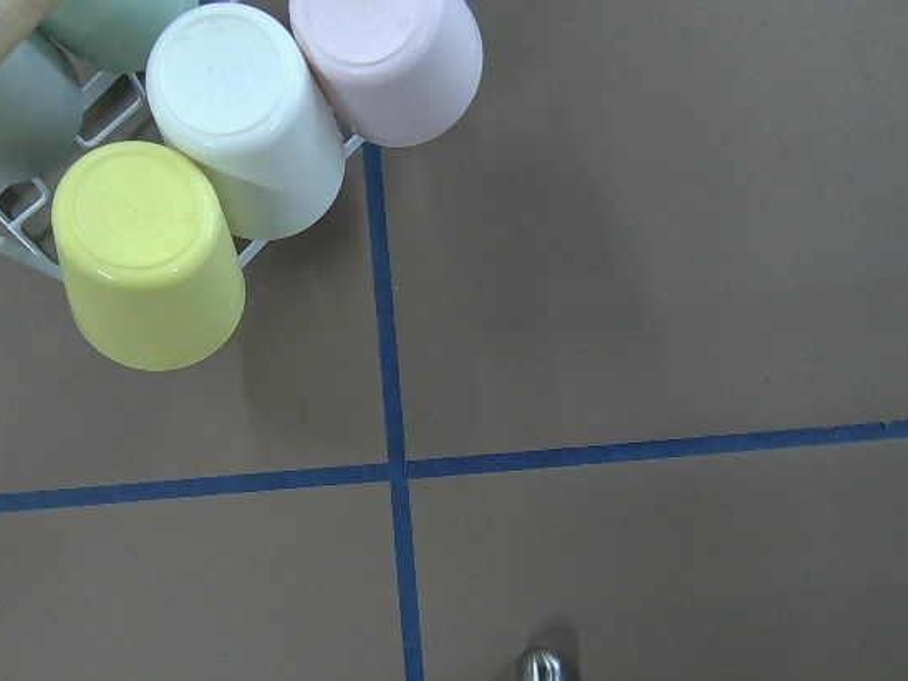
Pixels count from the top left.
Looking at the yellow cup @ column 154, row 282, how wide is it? Side to side, the width of the yellow cup @ column 154, row 282 is about 6.0 centimeters.
